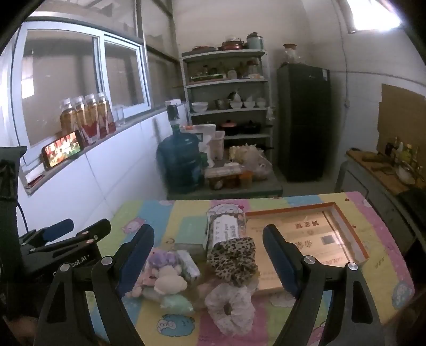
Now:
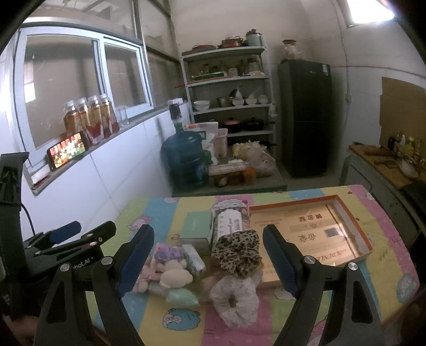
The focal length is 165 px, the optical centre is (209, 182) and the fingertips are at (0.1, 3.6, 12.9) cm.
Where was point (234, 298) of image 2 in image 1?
[229, 306]
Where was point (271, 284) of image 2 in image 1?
[267, 291]
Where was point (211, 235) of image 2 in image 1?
[206, 241]
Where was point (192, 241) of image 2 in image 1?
[187, 247]
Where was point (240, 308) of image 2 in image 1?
[236, 316]
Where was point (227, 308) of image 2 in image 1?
[222, 316]
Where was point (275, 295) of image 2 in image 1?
[271, 302]
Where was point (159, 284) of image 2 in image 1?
[153, 289]
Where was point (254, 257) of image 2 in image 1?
[250, 266]
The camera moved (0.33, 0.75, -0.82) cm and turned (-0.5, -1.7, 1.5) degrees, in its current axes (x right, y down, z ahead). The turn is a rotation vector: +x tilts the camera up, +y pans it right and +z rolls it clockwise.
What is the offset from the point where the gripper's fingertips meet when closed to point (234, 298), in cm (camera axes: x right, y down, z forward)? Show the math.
Same point in image 1: (229, 306)
Lens distortion: too large to triangulate
Estimated depth ≈ 22.8 cm
Right of the camera ≈ 4.2 cm
Down from the camera ≈ 19.8 cm
From the fingertips = (right, down, depth) - fingertips = (4.2, 19.8, 22.8) - (0.1, 3.6, 12.9) = (4.1, 16.2, 9.9) cm
Is that point where the fingertips would close? no
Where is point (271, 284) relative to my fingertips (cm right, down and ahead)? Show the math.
Same point in image 1: (267, 291)
Lens distortion: too large to triangulate
Estimated depth ≈ 25.2 cm
Right of the camera ≈ 11.7 cm
Down from the camera ≈ 19.3 cm
From the fingertips = (right, down, depth) - fingertips = (11.7, 19.3, 25.2) - (0.1, 3.6, 12.9) = (11.6, 15.7, 12.3) cm
Is that point where the fingertips would close? no
